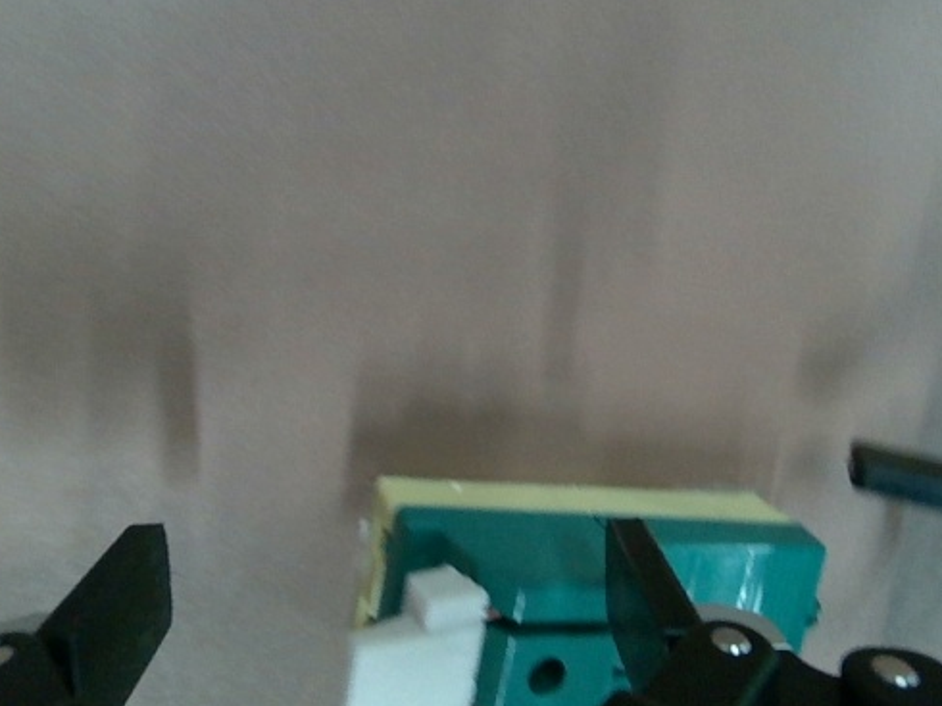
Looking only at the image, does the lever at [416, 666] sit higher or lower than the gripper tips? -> lower
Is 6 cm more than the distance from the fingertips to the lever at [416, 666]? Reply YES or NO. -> YES
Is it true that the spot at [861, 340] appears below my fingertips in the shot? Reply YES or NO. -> NO
